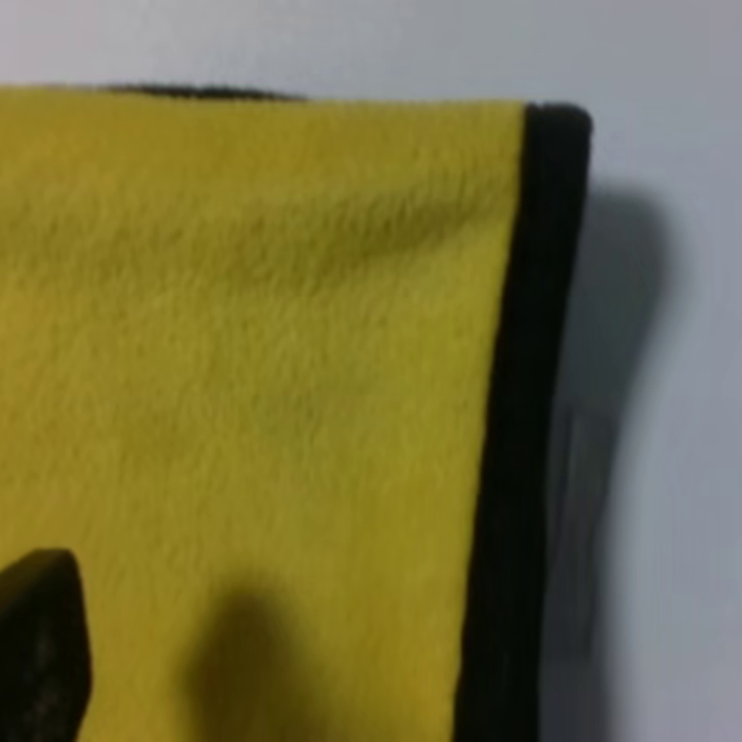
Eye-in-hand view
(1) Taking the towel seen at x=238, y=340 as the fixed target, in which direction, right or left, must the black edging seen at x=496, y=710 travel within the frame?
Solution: left
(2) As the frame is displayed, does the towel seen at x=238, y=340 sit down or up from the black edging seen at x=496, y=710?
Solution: up
